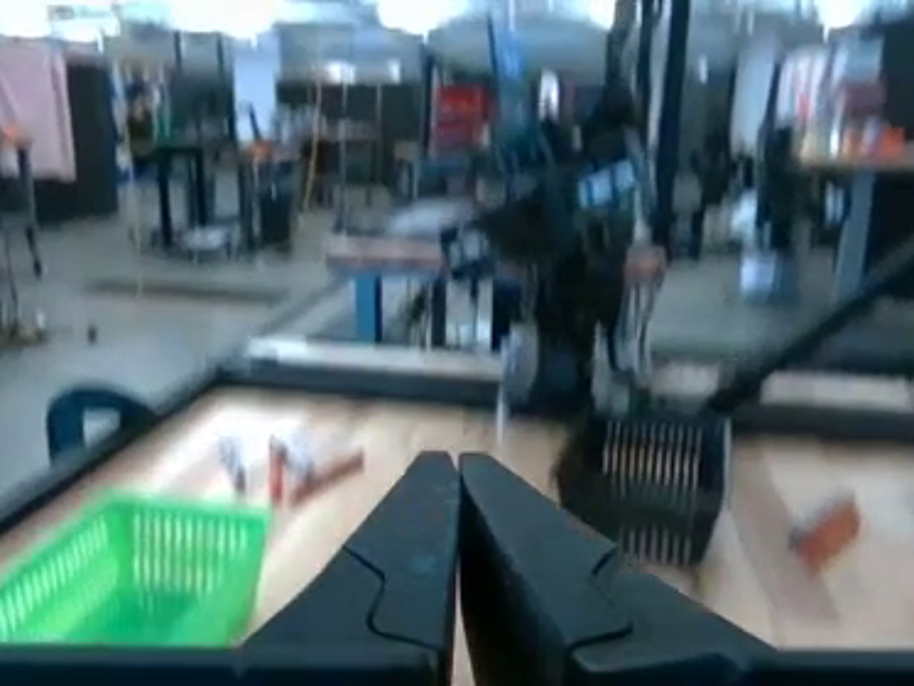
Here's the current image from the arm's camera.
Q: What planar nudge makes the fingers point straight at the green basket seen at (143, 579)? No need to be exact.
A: 163mm to the left / 242mm down
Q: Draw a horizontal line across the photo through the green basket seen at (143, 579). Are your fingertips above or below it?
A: above
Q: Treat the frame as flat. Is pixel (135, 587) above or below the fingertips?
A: below
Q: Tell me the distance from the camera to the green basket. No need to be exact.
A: 489mm
